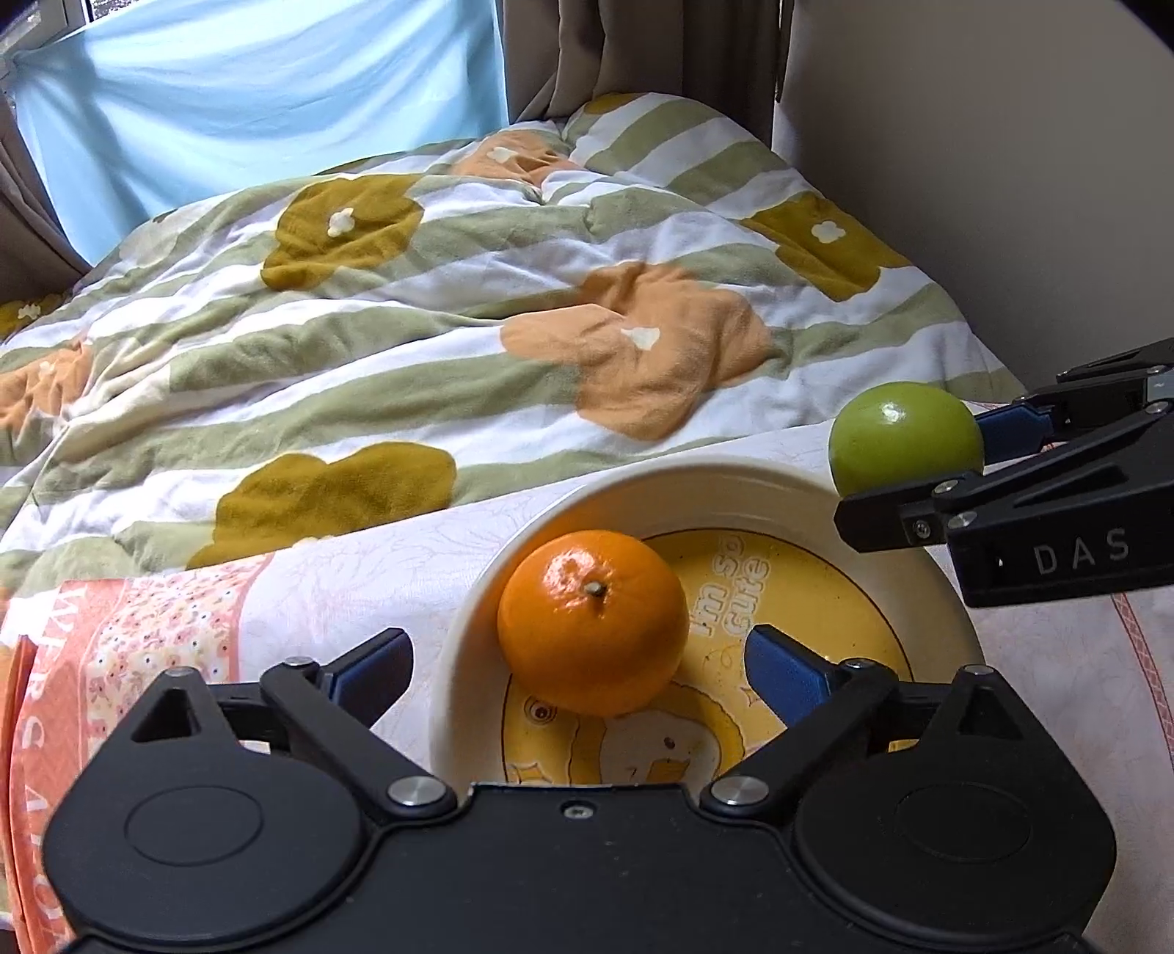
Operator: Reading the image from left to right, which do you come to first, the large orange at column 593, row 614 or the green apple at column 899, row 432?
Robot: the large orange
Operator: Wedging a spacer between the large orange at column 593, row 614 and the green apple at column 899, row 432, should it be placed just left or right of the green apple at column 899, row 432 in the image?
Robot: left
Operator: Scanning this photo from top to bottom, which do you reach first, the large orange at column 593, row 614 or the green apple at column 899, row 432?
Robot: the green apple
